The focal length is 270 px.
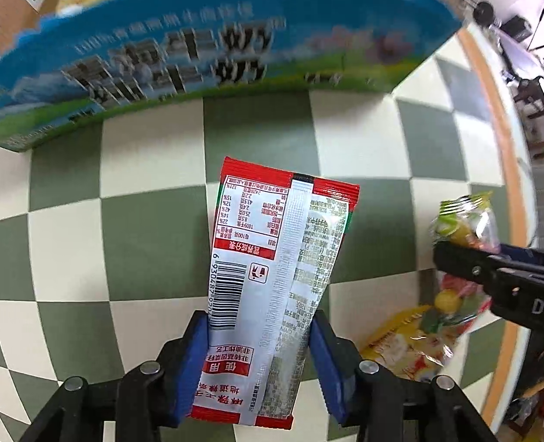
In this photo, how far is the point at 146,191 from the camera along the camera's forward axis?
7.26 inches

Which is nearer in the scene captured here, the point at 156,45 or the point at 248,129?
the point at 156,45

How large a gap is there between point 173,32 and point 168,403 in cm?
14.9

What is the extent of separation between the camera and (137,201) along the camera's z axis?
183mm

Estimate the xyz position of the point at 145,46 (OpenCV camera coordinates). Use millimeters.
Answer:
(-61, -90, 101)

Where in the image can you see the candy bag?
(463, 230)

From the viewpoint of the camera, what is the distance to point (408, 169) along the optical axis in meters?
0.212

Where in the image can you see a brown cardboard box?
[8, 8]

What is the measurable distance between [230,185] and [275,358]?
83mm

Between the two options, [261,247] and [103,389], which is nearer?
[103,389]

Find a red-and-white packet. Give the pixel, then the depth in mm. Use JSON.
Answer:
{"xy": [268, 273], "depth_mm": 113}

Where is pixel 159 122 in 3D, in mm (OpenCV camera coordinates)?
(-86, -80, 186)

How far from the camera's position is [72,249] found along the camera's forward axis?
0.172 m

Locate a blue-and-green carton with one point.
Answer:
(177, 56)

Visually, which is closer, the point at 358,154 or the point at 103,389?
the point at 103,389

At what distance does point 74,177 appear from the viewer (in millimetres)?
174

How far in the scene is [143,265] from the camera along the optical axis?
0.182 m

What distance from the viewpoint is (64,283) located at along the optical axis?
0.170 metres

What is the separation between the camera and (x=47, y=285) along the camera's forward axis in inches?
6.61

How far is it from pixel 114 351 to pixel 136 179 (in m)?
0.142

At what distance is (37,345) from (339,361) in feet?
0.898
